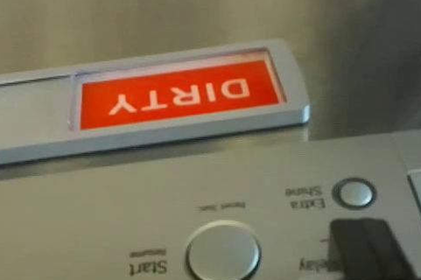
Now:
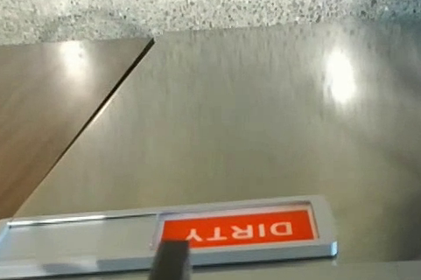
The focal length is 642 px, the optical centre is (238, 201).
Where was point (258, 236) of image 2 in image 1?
[207, 101]
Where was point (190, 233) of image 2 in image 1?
[118, 101]
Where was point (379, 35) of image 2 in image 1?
out of view
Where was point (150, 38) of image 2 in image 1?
out of view
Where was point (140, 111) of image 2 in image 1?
out of view
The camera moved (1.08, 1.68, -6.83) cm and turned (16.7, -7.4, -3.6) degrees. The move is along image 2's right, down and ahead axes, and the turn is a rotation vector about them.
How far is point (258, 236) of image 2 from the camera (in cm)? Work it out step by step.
Match in image 1: (207, 101)
Lens distortion: small
Corrected for the turn = (207, 101) rotated by (-16.7, 7.4, 3.6) degrees = (291, 290)
Parallax in y = 290 - 236 = 54 px
Pixels from centre = 290 - 201 = 89 px
Depth = (focal length · move down - pixels from centre · move ahead) / parallax = (642 · 1.68 - 89 · (-6.83)) / 54 = (1078.56 - (-607.87)) / 54 = 1686.43 / 54 = 31.2 cm
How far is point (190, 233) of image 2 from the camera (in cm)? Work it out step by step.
Match in image 1: (118, 101)
Lens distortion: small
Corrected for the turn = (118, 101) rotated by (-16.7, 7.4, 3.6) degrees = (204, 285)
Parallax in y = 285 - 233 = 52 px
Pixels from centre = 285 - 201 = 84 px
Depth = (focal length · move down - pixels from centre · move ahead) / parallax = (642 · 1.68 - 84 · (-6.83)) / 52 = (1078.56 - (-573.72)) / 52 = 1652.28 / 52 = 31.8 cm
